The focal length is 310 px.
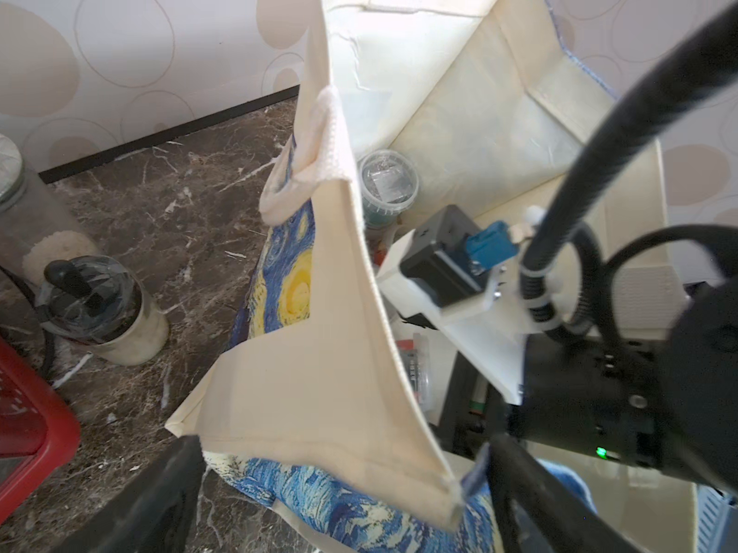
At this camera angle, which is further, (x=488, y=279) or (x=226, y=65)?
(x=226, y=65)

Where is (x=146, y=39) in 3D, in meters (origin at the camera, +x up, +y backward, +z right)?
(0.266, -0.348, -0.266)

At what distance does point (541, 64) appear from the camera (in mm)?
227

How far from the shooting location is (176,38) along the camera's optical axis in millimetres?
371

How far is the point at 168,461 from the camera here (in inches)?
2.99

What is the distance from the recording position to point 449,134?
295 mm

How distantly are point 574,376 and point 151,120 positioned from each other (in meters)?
0.547

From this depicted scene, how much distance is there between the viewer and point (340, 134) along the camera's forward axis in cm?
11.2

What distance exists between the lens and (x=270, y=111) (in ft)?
1.592

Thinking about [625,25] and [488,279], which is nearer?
[488,279]

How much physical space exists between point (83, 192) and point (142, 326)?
0.218 m

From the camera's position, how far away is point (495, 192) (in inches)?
11.92

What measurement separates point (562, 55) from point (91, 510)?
494 mm

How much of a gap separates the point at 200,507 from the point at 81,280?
215mm

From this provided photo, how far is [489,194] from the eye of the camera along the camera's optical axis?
12.10 inches

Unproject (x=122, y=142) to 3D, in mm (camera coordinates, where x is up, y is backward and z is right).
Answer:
(177, -406, -346)

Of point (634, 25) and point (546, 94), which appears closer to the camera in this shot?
point (546, 94)
